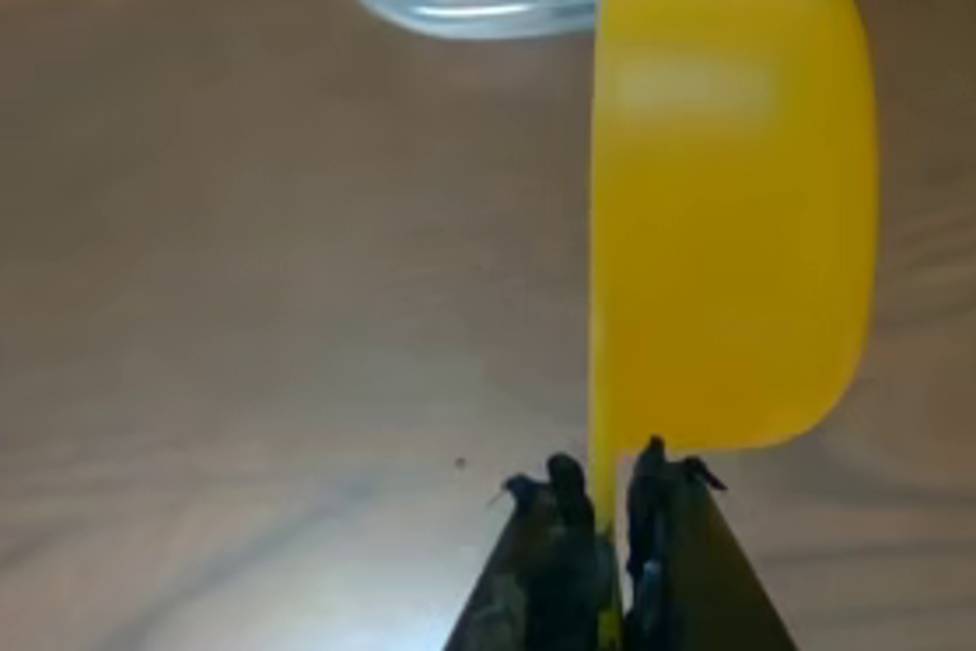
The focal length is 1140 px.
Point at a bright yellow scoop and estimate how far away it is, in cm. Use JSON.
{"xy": [729, 225], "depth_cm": 10.4}
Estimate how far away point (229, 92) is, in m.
0.392
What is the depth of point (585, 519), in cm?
8.1
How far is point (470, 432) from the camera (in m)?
0.380
